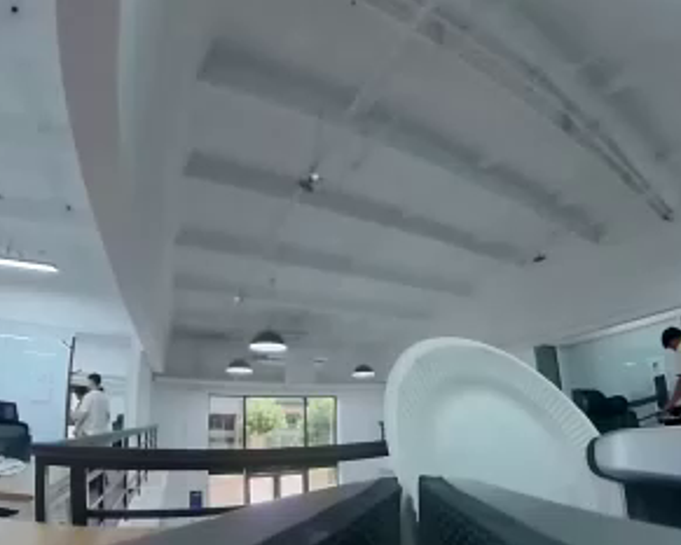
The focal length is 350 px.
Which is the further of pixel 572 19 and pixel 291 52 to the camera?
pixel 291 52

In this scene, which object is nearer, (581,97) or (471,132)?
(581,97)

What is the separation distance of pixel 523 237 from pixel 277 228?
416.0cm

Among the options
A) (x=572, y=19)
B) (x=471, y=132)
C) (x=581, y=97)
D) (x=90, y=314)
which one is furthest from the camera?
(x=90, y=314)

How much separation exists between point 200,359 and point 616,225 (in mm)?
9336

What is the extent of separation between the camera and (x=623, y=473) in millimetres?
135

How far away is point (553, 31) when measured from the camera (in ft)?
7.005

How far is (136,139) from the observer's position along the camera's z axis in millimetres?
1720

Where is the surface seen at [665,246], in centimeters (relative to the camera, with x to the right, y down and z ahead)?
(507.5, -51.4, 418.1)

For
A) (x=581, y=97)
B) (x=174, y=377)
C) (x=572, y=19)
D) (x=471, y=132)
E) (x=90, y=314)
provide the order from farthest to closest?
(x=174, y=377)
(x=90, y=314)
(x=471, y=132)
(x=581, y=97)
(x=572, y=19)

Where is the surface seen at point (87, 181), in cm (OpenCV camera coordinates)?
(-128.6, -46.8, 165.7)

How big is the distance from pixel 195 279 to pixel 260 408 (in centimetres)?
333.0

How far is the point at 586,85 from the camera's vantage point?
8.097 ft

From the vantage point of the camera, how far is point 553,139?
133.85 inches

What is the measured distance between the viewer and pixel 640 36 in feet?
6.432

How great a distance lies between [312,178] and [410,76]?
4.164 feet

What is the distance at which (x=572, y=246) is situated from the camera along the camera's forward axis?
5.683 metres

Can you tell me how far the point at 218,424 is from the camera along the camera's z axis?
800.7cm

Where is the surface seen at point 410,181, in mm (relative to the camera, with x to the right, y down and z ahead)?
(875, -1186, 4438)

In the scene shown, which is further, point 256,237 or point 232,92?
point 256,237

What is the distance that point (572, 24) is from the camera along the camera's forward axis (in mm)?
2047

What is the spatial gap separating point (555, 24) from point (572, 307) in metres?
5.083

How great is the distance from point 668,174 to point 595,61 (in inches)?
92.85
